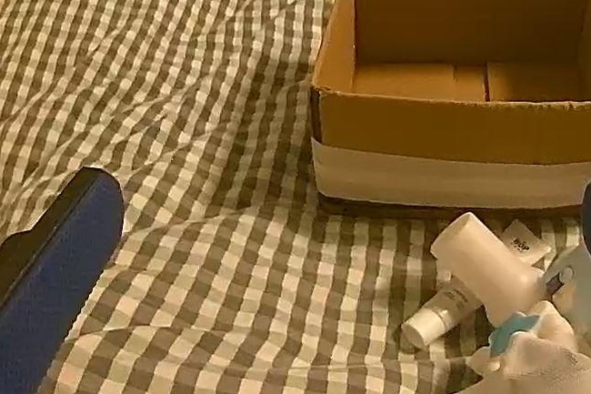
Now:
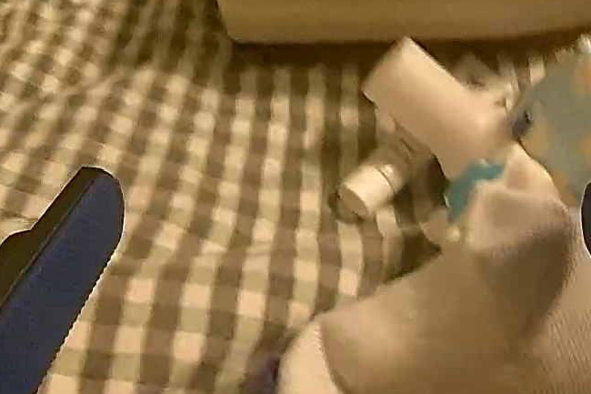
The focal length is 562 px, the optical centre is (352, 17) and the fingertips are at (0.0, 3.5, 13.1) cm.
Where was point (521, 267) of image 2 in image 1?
[541, 387]
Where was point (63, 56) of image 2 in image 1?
[173, 193]
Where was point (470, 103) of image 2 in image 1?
[515, 265]
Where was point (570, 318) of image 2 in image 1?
out of view
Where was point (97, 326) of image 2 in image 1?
out of view
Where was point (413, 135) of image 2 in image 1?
[466, 286]
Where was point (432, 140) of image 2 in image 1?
[481, 292]
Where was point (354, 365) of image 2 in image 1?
out of view
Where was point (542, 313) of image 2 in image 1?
out of view
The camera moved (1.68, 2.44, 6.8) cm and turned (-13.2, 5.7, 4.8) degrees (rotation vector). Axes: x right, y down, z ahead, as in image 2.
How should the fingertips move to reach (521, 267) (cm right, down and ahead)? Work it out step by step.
In image 1: (541, 387)
Lens distortion: too large to triangulate
Estimated depth ≈ 11.7 cm
Right of the camera ≈ 3.9 cm
Down from the camera ≈ 5.8 cm
Offset = (right, down, depth) − fingertips = (3.9, 5.8, 11.7) − (0.0, 3.5, 13.1) = (3.9, 2.3, -1.4) cm
Is that point where the fingertips would close? no
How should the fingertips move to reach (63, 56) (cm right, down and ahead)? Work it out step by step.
In image 1: (173, 193)
Lens distortion: too large to triangulate
Estimated depth ≈ 29.0 cm
Right of the camera ≈ -16.5 cm
Down from the camera ≈ 2.3 cm
Offset = (right, down, depth) − fingertips = (-16.5, 2.3, 29.0) − (0.0, 3.5, 13.1) = (-16.5, -1.2, 15.9) cm
Is that point where the fingertips would close? no
